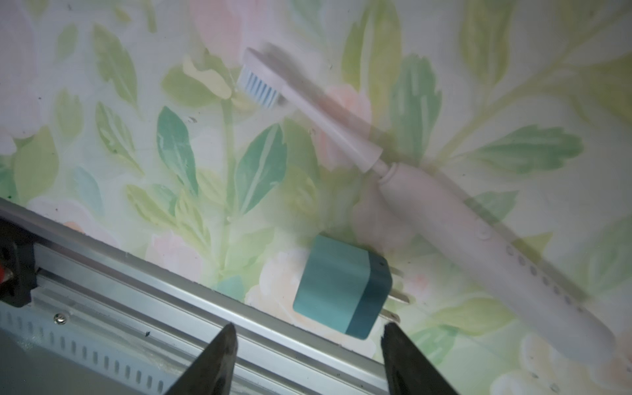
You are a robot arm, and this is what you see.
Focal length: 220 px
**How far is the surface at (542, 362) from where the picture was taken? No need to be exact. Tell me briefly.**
Approximately 5 inches.

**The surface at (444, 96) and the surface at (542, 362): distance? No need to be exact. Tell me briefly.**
Just about 7 inches.

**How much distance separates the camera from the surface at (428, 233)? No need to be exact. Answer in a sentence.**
It's 4 inches away.

